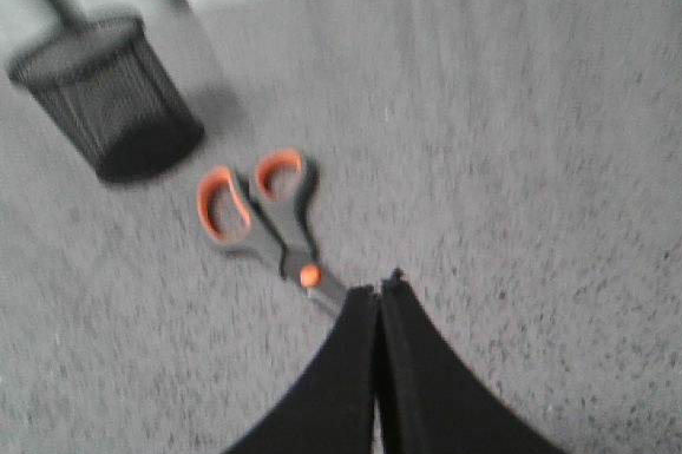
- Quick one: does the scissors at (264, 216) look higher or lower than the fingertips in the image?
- Higher.
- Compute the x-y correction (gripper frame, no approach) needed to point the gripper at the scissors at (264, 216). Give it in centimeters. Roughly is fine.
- 7 centimeters left, 7 centimeters down.
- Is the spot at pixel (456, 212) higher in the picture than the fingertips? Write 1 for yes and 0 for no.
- 1.
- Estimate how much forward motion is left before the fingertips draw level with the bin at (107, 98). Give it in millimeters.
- 273 millimeters.
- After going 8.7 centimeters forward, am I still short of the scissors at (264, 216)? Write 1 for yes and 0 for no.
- 1
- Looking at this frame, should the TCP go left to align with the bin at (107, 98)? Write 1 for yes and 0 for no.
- 1
